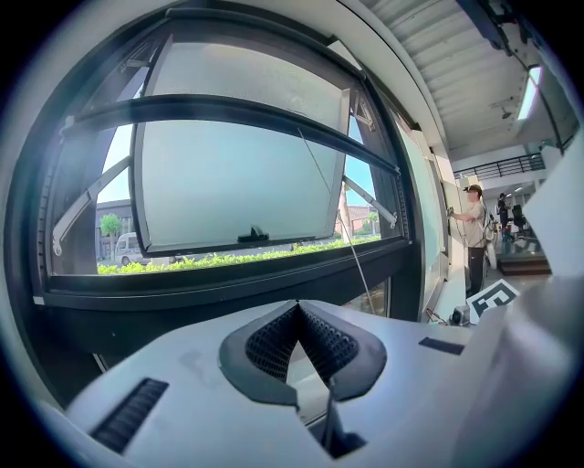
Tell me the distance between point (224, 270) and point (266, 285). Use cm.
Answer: About 5.0 centimetres.
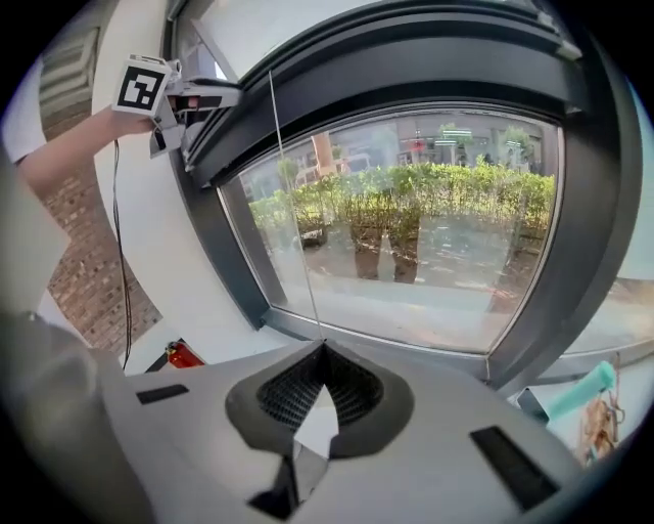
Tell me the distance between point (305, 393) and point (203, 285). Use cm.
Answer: About 57.5 centimetres.
